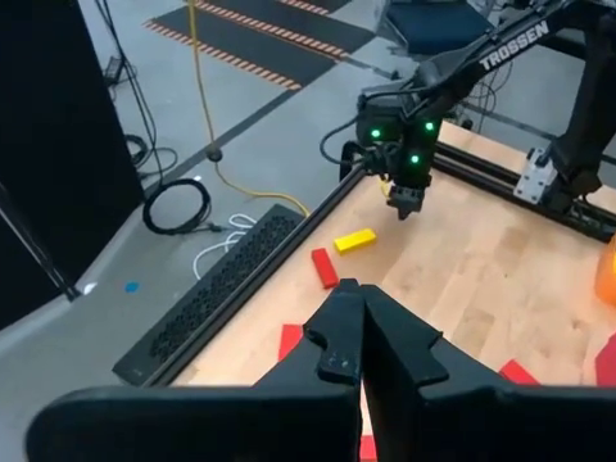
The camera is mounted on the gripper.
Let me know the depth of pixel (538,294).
70.3 cm

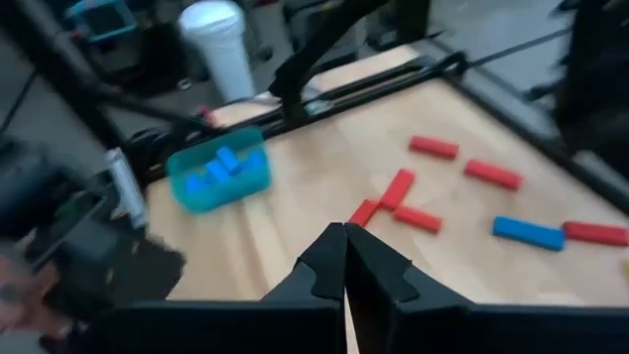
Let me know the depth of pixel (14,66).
330.2 cm

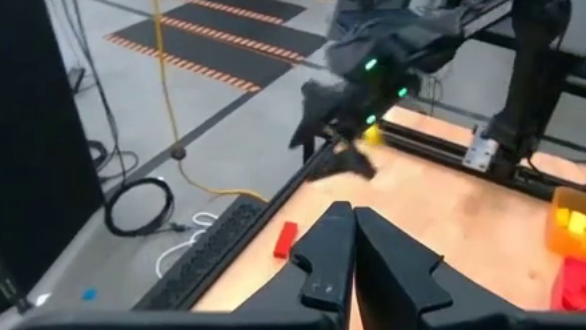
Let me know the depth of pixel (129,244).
188.1 cm

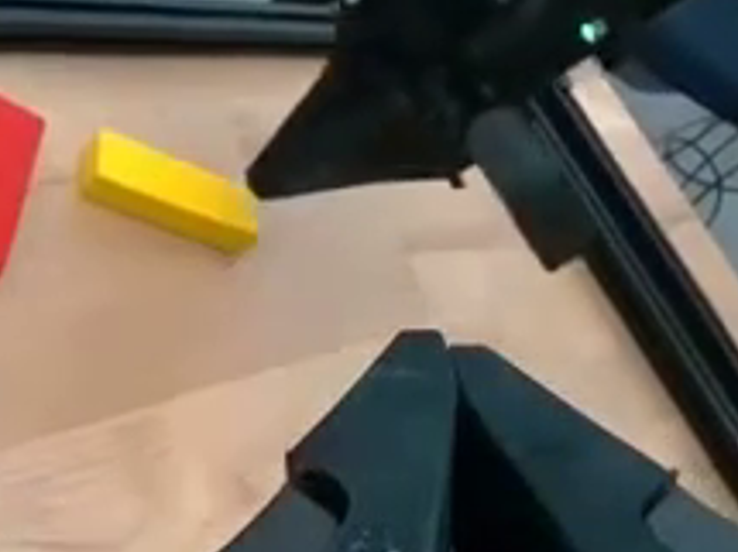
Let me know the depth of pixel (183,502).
38.9 cm

